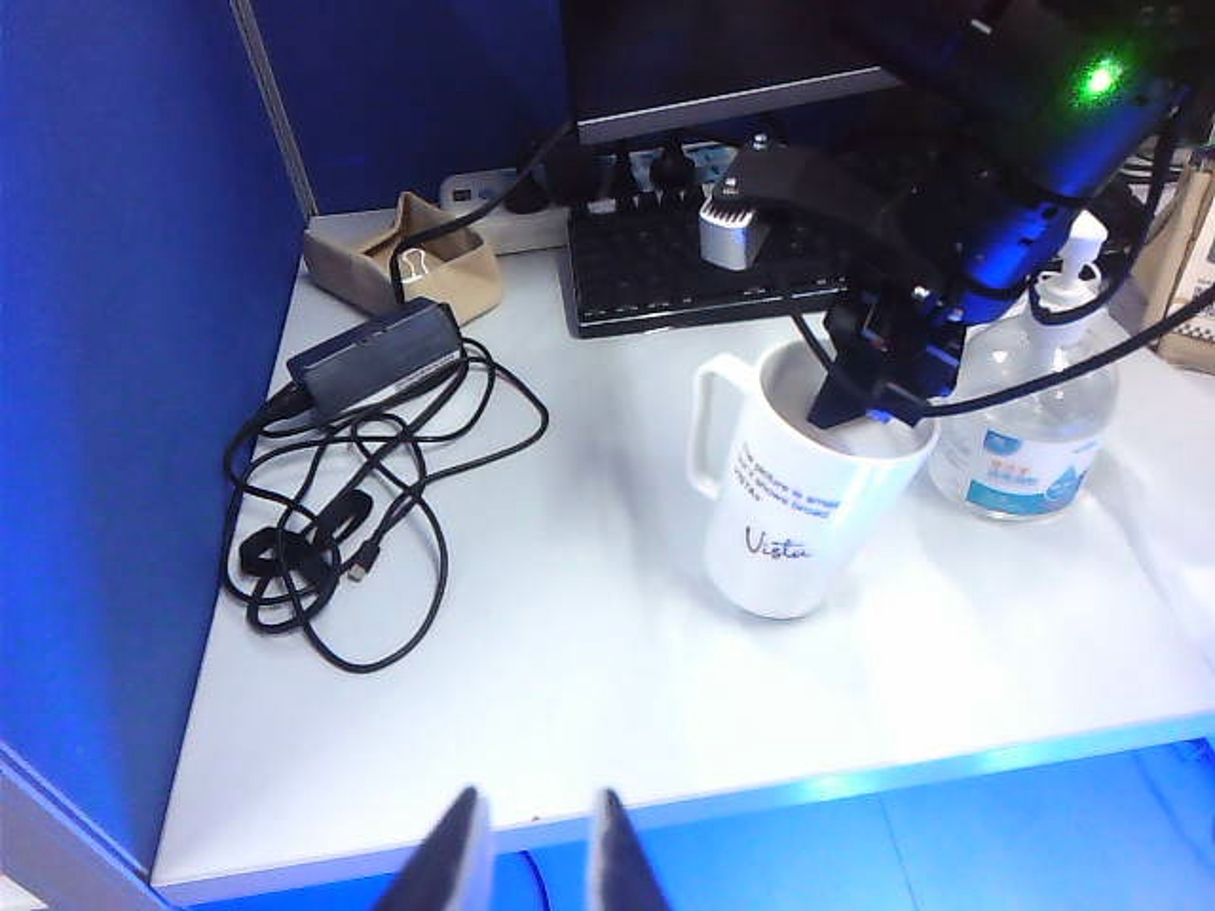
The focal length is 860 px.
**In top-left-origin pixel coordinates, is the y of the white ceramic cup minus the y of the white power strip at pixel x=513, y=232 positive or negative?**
positive

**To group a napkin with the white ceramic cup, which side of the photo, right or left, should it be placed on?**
right

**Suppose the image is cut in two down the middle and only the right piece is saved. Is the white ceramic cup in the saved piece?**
yes

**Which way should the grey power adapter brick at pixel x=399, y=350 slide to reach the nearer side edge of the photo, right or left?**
left

